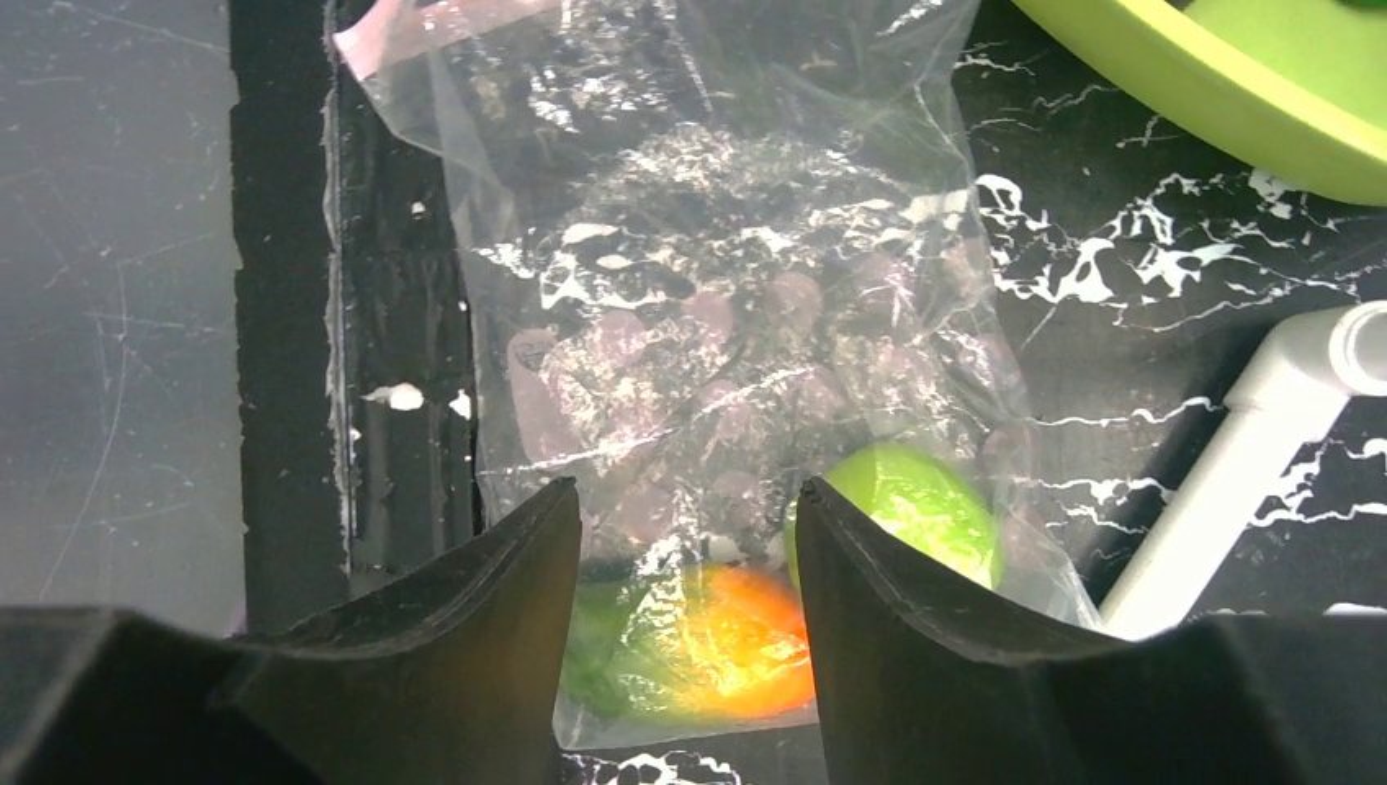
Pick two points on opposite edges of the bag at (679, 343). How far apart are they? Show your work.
Physical size ≈ 23.7 cm
Opposite edges: (478, 383), (990, 283)
Size in the image = √((990 - 478)² + (383 - 283)²) = 522 px
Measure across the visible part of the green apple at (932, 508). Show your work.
Physical size ≈ 6.0 cm
Opposite edges: (853, 455), (1000, 553)
Size in the image = √((1000 - 853)² + (553 - 455)²) = 177 px
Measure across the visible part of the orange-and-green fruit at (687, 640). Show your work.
Physical size ≈ 5.8 cm
Opposite edges: (687, 568), (687, 722)
Size in the image = 722 - 568 = 154 px
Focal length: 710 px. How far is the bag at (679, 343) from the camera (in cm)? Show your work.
Distance = focal length · physical size / size in the image = 710 · 23.7 / 522 = 32.2 cm
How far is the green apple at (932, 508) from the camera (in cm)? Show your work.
Distance = focal length · physical size / size in the image = 710 · 6.0 / 177 = 24.1 cm
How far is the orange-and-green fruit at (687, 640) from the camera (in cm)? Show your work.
Distance = focal length · physical size / size in the image = 710 · 5.8 / 154 = 26.7 cm
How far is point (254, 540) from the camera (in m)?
0.346
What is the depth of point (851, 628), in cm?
9.4
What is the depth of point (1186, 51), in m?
0.224
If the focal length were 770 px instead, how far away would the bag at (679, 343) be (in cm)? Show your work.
Distance = focal length · physical size / size in the image = 770 · 23.7 / 522 = 35.0 cm
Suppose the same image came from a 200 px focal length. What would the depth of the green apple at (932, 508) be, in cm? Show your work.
Distance = focal length · physical size / size in the image = 200 · 6.0 / 177 = 6.8 cm
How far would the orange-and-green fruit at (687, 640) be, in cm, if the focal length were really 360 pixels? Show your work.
Distance = focal length · physical size / size in the image = 360 · 5.8 / 154 = 13.6 cm
